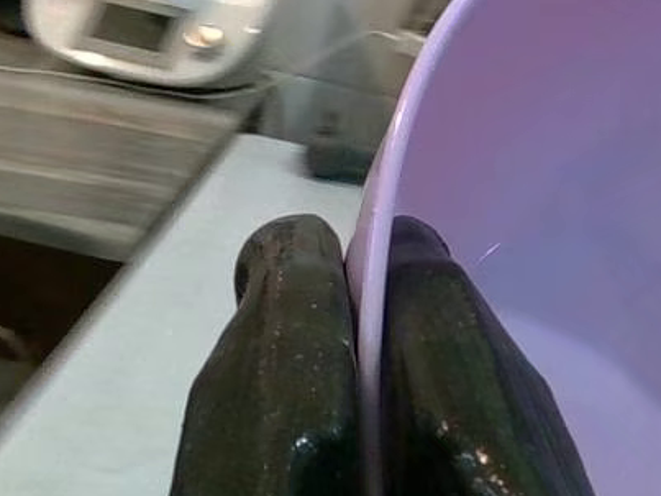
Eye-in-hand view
Distance of point 576,358 from camera < 8.9cm?
(a) No (b) Yes
Answer:
a
Is the separation between point 215,199 and the camera under 80cm?
(a) Yes (b) No
Answer:
a
how far is point 38,257 from point 215,199 in real life
(a) 22.4cm (b) 15.0cm
Answer:
b
Quick check: how far is point 504,280 from point 517,301? (in cm)
Answer:
0.5cm.
Is point 504,280 in excess of 20cm from the lens?
(a) No (b) Yes
Answer:
a
How far apart are point 576,358 and point 323,344 in real space, point to point?
(a) 9.1cm (b) 4.5cm
Answer:
a
I'd like the distance from the camera to point 323,344.
(a) 2.7cm (b) 6.5cm (c) 4.2cm
Answer:
b
Nearer to camera: point 517,301, or point 458,370?
(a) point 517,301 (b) point 458,370
Answer:
b
